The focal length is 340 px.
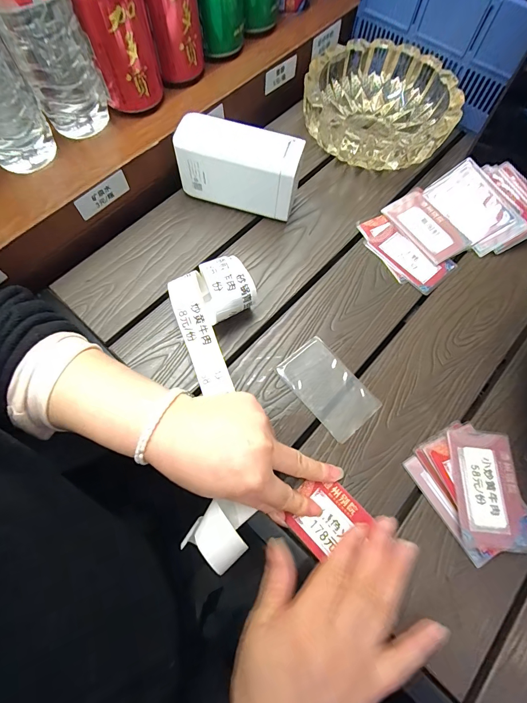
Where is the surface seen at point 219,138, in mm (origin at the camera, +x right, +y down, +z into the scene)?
(-45, -213, 336)

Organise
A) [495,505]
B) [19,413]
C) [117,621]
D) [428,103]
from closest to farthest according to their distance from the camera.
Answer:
[117,621], [19,413], [495,505], [428,103]

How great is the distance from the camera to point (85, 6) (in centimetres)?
28.6

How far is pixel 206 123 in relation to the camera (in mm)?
338

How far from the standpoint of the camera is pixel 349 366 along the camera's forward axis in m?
0.338

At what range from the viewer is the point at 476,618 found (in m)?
0.263

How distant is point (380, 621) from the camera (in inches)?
8.84

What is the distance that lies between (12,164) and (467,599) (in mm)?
571

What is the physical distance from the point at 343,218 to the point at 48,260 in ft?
1.081

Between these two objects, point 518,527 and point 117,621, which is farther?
point 518,527

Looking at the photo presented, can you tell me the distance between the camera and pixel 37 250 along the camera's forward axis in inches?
12.96

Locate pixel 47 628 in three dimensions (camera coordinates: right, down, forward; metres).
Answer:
(-0.106, 0.136, 0.164)

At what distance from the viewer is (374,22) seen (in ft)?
1.452

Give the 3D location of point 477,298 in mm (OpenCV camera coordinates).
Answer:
(230, -57, 372)

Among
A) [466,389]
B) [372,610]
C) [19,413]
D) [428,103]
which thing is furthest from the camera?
[428,103]

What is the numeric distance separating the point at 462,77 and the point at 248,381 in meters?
0.458

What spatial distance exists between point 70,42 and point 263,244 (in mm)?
249

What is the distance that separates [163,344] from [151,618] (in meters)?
0.221

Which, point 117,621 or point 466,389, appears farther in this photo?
point 466,389

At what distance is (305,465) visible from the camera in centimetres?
27.0

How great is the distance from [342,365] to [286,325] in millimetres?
70

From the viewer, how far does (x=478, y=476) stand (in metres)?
0.293
